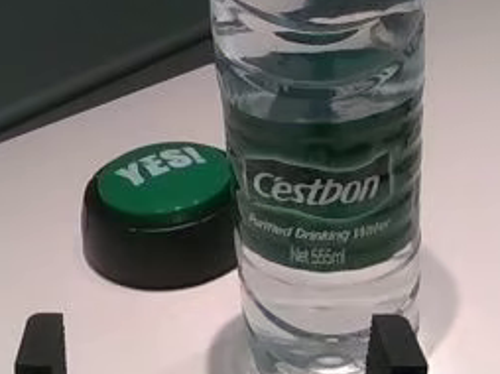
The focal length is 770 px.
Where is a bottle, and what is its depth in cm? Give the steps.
Position in the image: (321, 109)
Edge pixels: (215, 57), (423, 44)
Size in the image = sqrt((423 - 215)**2 + (57 - 44)**2) = 208 px
Real size ~ 5.9 cm
Distance from the camera = focal length * real size / size in the image = 770 * 5.9 / 208 = 21.8 cm
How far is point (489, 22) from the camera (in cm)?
56.8
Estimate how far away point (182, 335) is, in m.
0.32
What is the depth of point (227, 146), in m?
0.24
